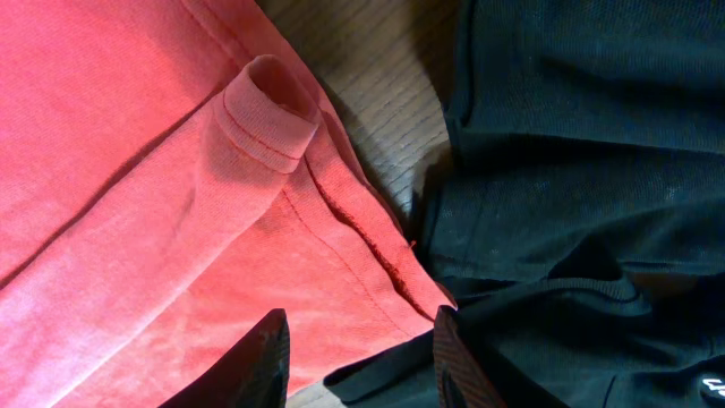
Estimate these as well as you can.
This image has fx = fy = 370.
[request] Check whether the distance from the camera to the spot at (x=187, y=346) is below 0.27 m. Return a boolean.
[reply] True
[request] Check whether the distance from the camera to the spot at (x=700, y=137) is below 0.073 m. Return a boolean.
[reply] False
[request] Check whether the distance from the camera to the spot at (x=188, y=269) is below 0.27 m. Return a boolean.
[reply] True
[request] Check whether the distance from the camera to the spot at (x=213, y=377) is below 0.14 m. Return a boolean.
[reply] True
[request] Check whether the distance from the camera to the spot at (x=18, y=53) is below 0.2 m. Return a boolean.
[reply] True
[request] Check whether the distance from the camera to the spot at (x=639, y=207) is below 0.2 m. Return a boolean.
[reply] True
